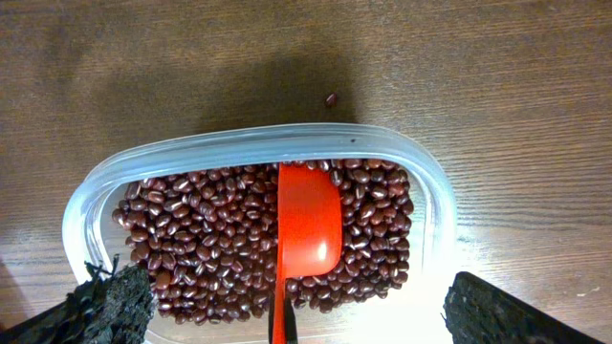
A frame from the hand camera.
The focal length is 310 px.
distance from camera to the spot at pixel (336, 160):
14.0 centimeters.
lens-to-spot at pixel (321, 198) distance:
13.9 centimeters.
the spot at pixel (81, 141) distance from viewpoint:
18.5 centimeters.
